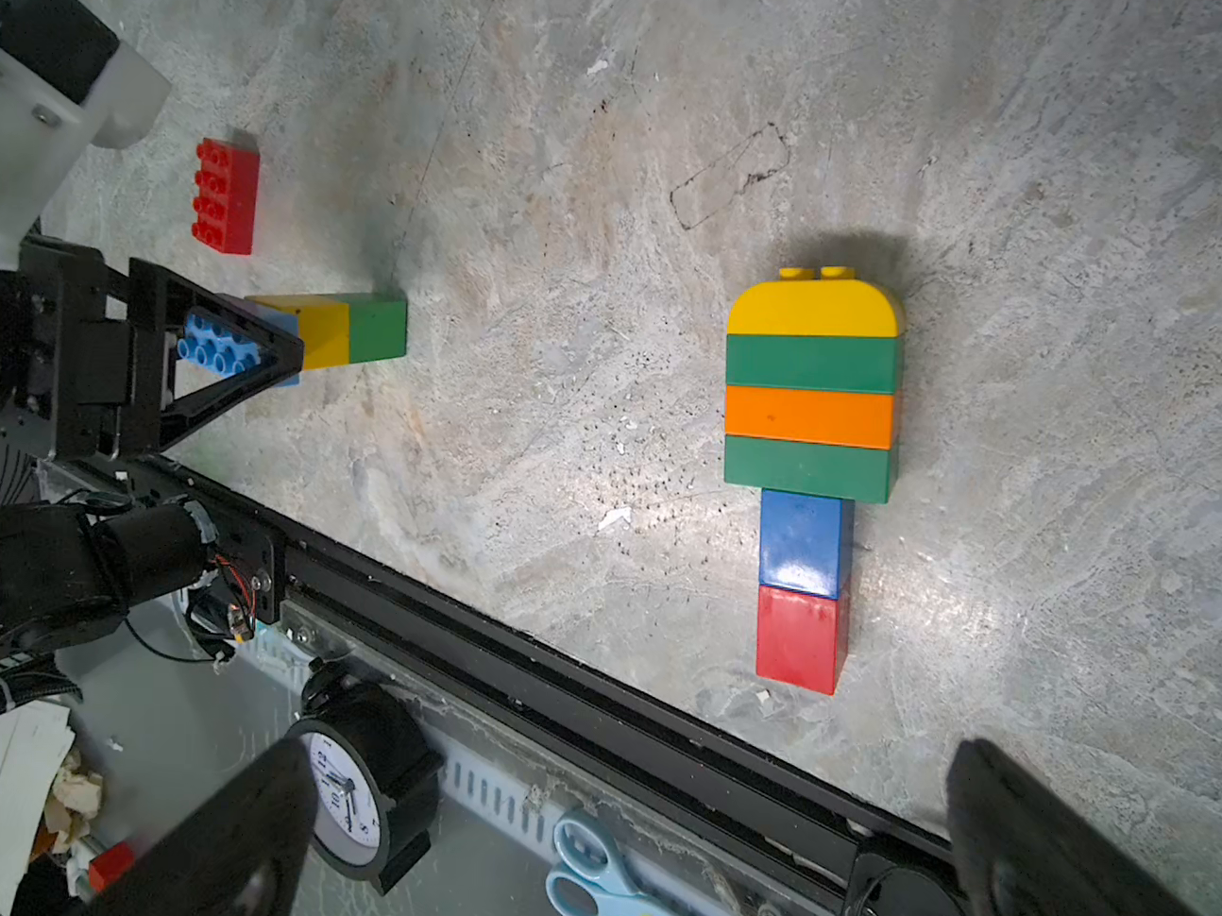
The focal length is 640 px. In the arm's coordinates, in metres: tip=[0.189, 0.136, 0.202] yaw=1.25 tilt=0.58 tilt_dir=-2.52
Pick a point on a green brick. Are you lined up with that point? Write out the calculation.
Green brick: pixel (810, 468)
Where the gripper would land: (834, 502)
Offset right in the picture ≈ -0.009 m
Offset up in the picture ≈ 0.012 m
Picture right, in the arm's axes = (cos(yaw), sin(yaw)) = (cos(1.25), sin(1.25)) = (0.315, 0.949)
Picture up, in the arm's axes = (-sin(yaw), cos(yaw)) = (-0.949, 0.315)
Move = offset right · picture right + offset up · picture up = -0.009 · (0.315, 0.949) + 0.012 · (-0.949, 0.315) = (-0.014, -0.005) m
Goal = tip + move = (0.189, 0.136) + (-0.014, -0.005) = (0.175, 0.131) m
Distance to move = √((-0.014)² + (-0.005)²) = 0.015 m
Lined up (within 0.02 m)? 0.015 < 0.02, so yes
